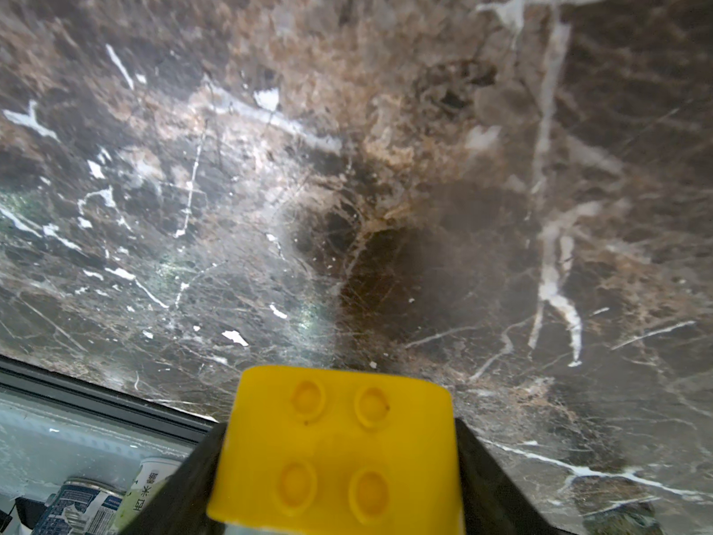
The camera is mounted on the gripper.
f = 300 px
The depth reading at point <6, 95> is 9 cm.
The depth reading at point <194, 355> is 17 cm.
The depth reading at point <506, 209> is 10 cm.
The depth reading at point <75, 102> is 9 cm.
